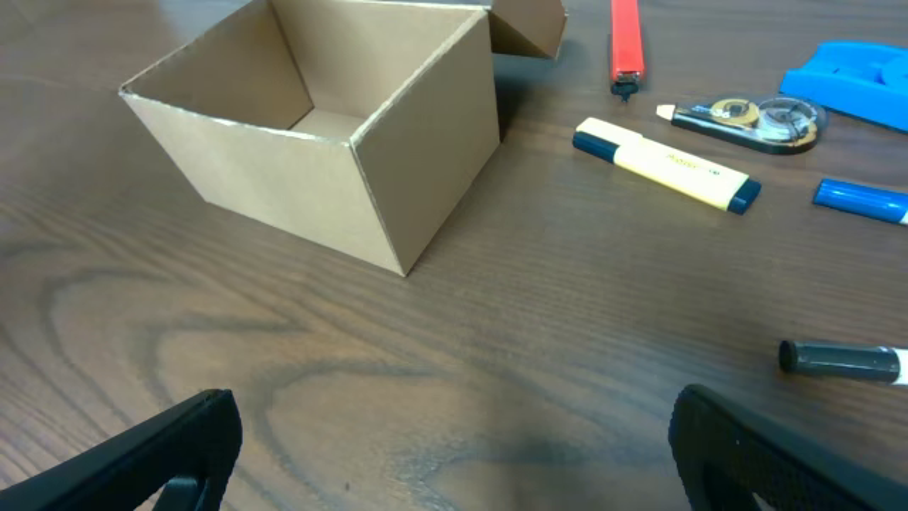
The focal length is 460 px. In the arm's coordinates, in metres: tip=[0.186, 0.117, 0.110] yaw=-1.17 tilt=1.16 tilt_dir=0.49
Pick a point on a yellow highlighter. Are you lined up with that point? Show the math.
Yellow highlighter: pixel (724, 186)
Where the gripper would land, going straight down: below the image
Gap right in the image ≈ 0.139 m
Gap up in the image ≈ 0.168 m
Image right, in the arm's axes = (cos(yaw), sin(yaw)) = (cos(-1.17), sin(-1.17)) = (0.390, -0.921)
Image up, in the arm's axes = (-sin(yaw), cos(yaw)) = (0.921, 0.390)
Move = gap right × image right + gap up × image up = 0.139 × (0.390, -0.921) + 0.168 × (0.921, 0.390) = (0.209, -0.062) m
Target = tip + move = (0.186, 0.117) + (0.209, -0.062) = (0.395, 0.055) m
Distance to move = √(0.209² + (-0.062)²) = 0.218 m
Lined up (within 0.02 m)? 0.218 ≥ 0.02, so no
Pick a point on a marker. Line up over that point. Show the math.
Marker: pixel (812, 359)
Where the gripper would land, going straight down: below the image
Gap right in the image ≈ 0.137 m
Gap up in the image ≈ 0.061 m
Image right, in the arm's axes = (cos(yaw), sin(yaw)) = (cos(-1.17), sin(-1.17)) = (0.390, -0.921)
Image up, in the arm's axes = (-sin(yaw), cos(yaw)) = (0.921, 0.390)
Move = gap right × image right + gap up × image up = 0.137 × (0.390, -0.921) + 0.061 × (0.921, 0.390) = (0.110, -0.102) m
Target = tip + move = (0.186, 0.117) + (0.110, -0.102) = (0.296, 0.015) m
Distance to move = √(0.110² + (-0.102)²) = 0.150 m
Lined up before moving (within 0.02 m)? 0.150 ≥ 0.02, so no
